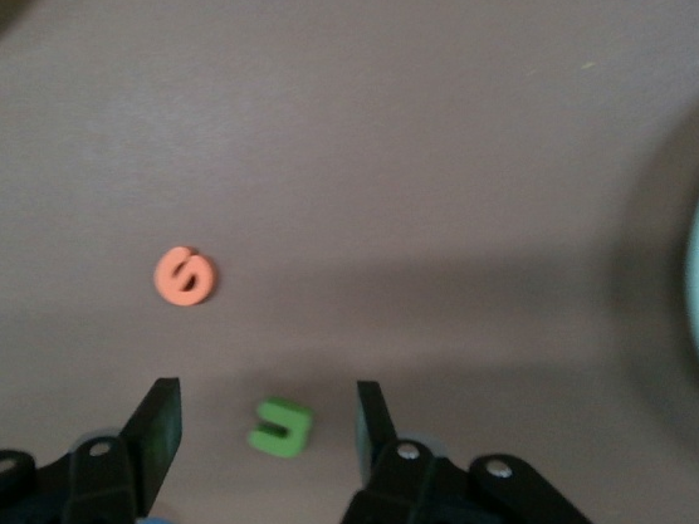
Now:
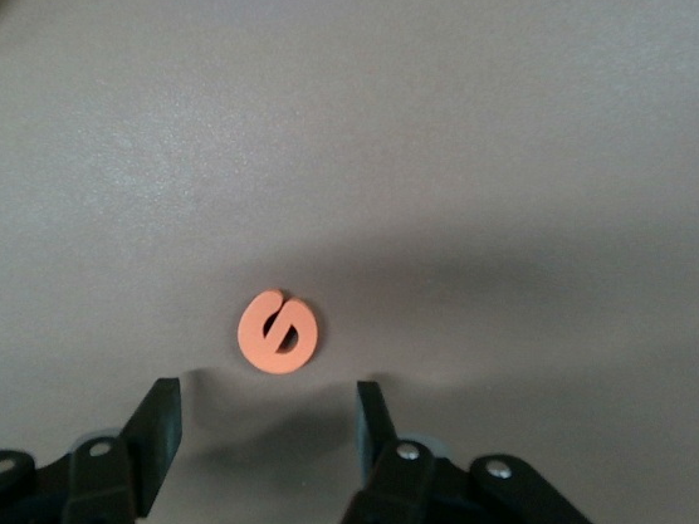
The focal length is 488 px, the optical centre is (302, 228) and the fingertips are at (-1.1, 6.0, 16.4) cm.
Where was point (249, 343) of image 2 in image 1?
[161, 282]
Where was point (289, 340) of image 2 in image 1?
[191, 283]
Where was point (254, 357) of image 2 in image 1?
[161, 293]
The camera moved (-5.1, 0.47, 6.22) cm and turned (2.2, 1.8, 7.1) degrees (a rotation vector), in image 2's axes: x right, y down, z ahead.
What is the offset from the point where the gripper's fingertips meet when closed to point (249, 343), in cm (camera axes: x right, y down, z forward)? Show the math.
Match in image 1: (161, 282)
Lens distortion: small
Corrected for the turn = (161, 282) rotated by (-2.2, -1.8, -7.1) degrees = (152, 320)
Parallax in x = 152 - 249 = -97 px
Pixels from centre = 152 - 302 = -150 px
Depth = (focal length × move right - pixels from centre × move ahead) / parallax = (488 × (-5.1) - (-150) × 6.22) / (-97) = (-2488.8 - (-933)) / (-97) = -1555.8 / (-97) = 16.0 cm
Right of the camera = (x - centre x) × depth / focal length = (249 - 302) × 16.0 / 488 = -1.7 cm
Down from the camera = (y - centre y) × depth / focal length = (343 - 228) × 16.0 / 488 = 3.8 cm
Offset = (right, down, depth) - fingertips = (-1.7, 3.8, 16.0) - (-1.1, 6.0, 16.4) = (-0.6, -2.2, -0.4) cm
Between the fingers? no
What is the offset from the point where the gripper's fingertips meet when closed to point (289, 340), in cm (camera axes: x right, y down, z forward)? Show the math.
Match in image 1: (191, 283)
Lens distortion: small
Corrected for the turn = (191, 283) rotated by (-2.2, -1.8, -7.1) degrees = (183, 317)
Parallax in x = 183 - 289 = -106 px
Pixels from centre = 183 - 302 = -119 px
Depth = (focal length × move right - pixels from centre × move ahead) / parallax = (488 × (-5.1) - (-119) × 6.22) / (-106) = (-2488.8 - (-740.18)) / (-106) = -1748.62 / (-106) = 16.5 cm
Right of the camera = (x - centre x) × depth / focal length = (289 - 302) × 16.5 / 488 = -0.4 cm
Down from the camera = (y - centre y) × depth / focal length = (340 - 228) × 16.5 / 488 = 3.8 cm
Offset = (right, down, depth) - fingertips = (-0.4, 3.8, 16.5) - (-1.1, 6.0, 16.4) = (0.7, -2.2, 0.1) cm
Between the fingers? no
